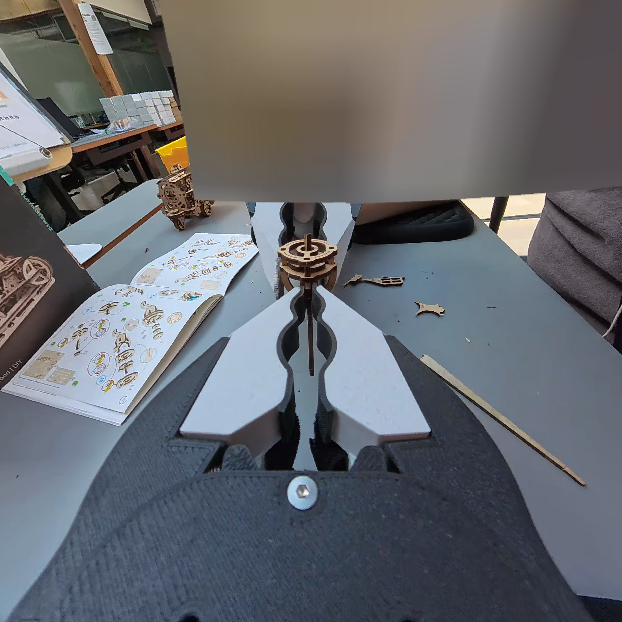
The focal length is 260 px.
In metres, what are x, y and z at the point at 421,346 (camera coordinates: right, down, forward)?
(0.093, 0.029, 0.219)

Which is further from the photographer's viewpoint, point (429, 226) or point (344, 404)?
point (429, 226)

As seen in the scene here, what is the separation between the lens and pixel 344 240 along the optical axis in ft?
0.583

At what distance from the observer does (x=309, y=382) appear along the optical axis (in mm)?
204

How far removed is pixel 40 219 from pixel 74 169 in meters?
3.070

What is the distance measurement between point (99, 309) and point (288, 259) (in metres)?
0.258

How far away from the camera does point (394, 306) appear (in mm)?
258

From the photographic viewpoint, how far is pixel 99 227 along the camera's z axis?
1.700 ft

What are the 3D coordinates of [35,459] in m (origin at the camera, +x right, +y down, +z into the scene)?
(-0.192, 0.103, 0.181)

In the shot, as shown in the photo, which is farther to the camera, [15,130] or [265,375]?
[15,130]

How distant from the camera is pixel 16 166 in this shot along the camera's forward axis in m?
0.305

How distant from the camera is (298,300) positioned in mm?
120

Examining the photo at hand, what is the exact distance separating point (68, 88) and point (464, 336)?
6.900 metres

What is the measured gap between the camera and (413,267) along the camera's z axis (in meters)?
0.305

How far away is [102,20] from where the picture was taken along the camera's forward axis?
14.856 ft

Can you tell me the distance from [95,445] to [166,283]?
0.636 feet

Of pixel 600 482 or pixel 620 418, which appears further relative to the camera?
pixel 620 418
